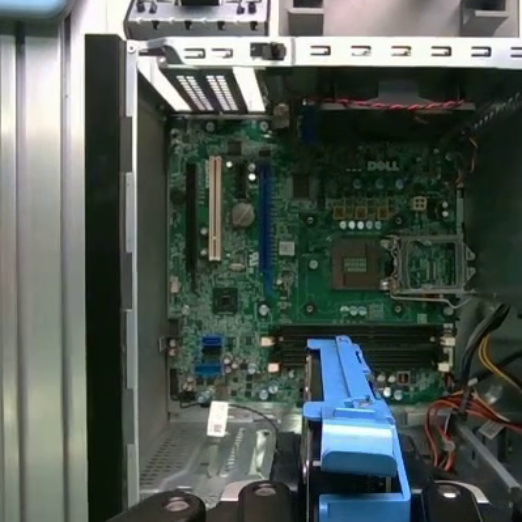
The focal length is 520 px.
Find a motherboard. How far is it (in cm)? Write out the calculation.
Location: (302, 237)
Edge pixels: (168, 260), (467, 260)
Size in pixels = 467 - 168 = 299 px
Physical size: about 24.8 cm
Distance = focal length * physical size / size in pixels = 520 * 24.8 / 299 = 43.1 cm
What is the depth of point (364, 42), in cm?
28.1
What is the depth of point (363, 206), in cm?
43.9
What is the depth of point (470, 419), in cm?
41.8
